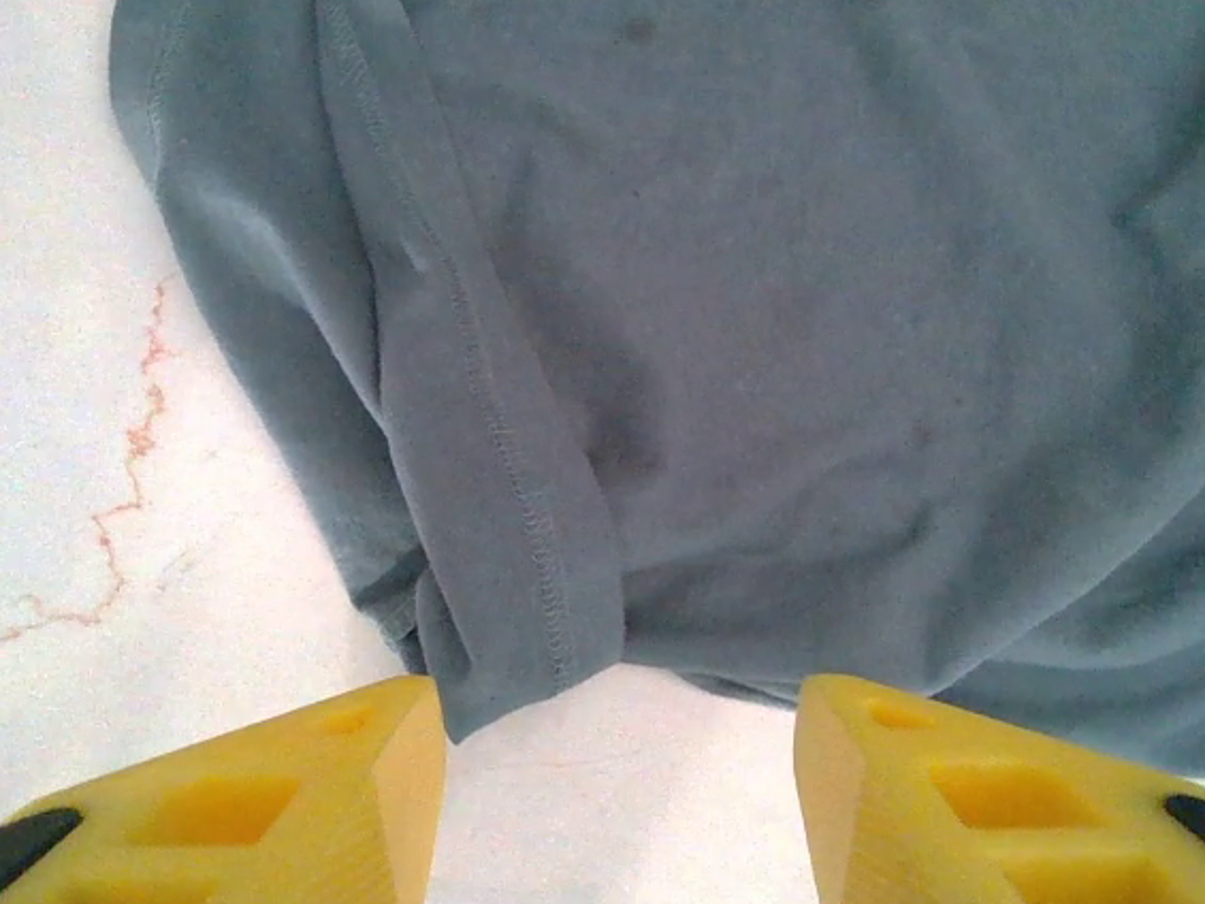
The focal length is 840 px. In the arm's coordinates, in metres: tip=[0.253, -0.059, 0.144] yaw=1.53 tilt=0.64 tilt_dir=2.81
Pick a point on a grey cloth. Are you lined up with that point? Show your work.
Grey cloth: at (730, 291)
Going straight down, the gripper lands at: (518, 621)
Gap right in the picture ≈ 0.060 m
Gap up in the picture ≈ 0.091 m
Picture right, in the arm's axes = (cos(yaw), sin(yaw)) = (cos(1.53), sin(1.53)) = (0.041, 0.999)
Picture up, in the arm's axes = (-sin(yaw), cos(yaw)) = (-0.999, 0.041)
Move = gap right × picture right + gap up × picture up = 0.060 × (0.041, 0.999) + 0.091 × (-0.999, 0.041) = (-0.088, 0.064) m
Goal = tip + move = (0.253, -0.059) + (-0.088, 0.064) = (0.165, 0.005) m
Length of the move = √((-0.088)² + 0.064²) = 0.109 m
Lined up (within 0.02 m)? 0.109 ≥ 0.02, so no
